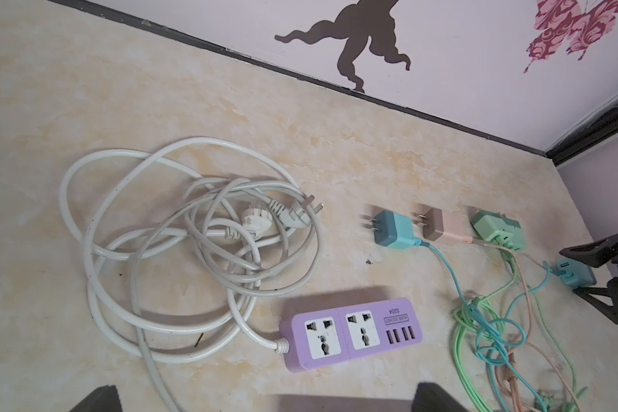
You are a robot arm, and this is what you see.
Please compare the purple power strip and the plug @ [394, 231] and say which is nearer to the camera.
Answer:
The purple power strip is nearer.
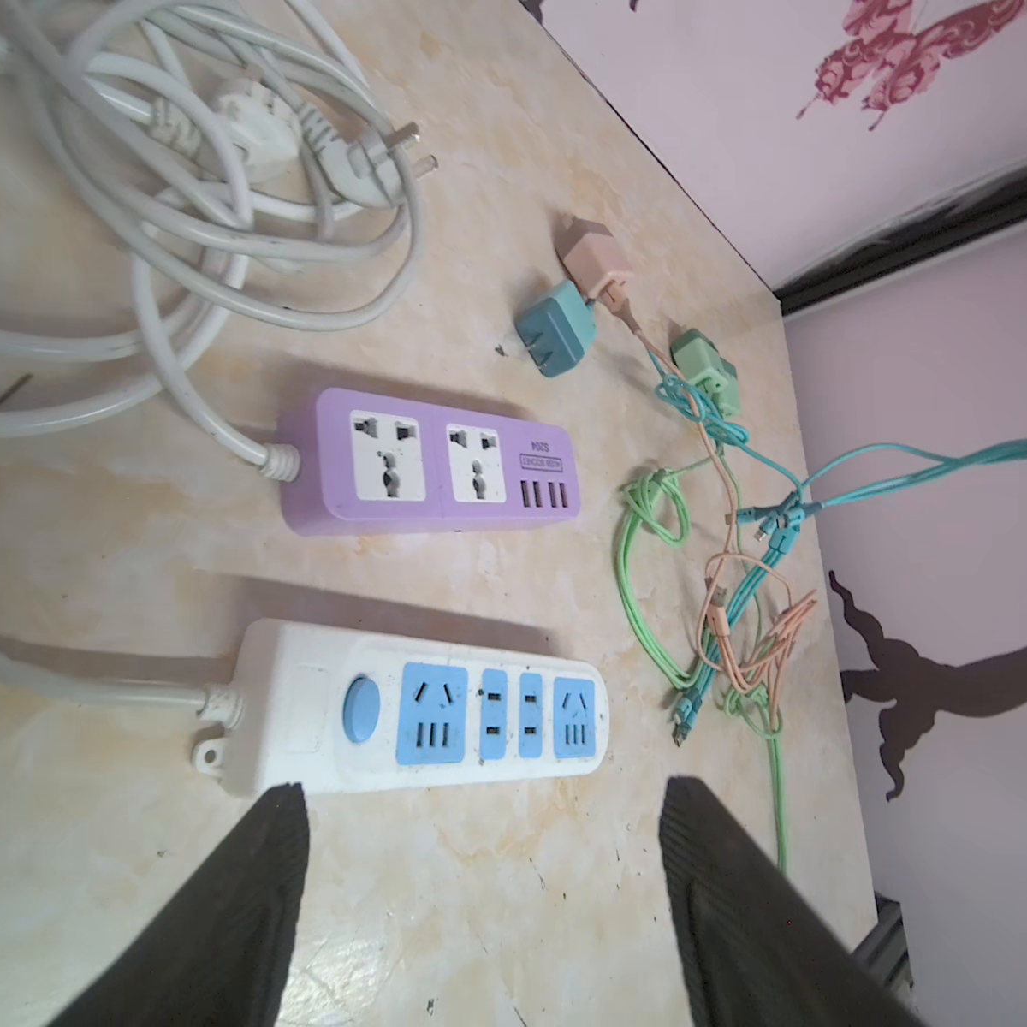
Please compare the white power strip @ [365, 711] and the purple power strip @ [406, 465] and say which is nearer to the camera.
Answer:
The white power strip is nearer.
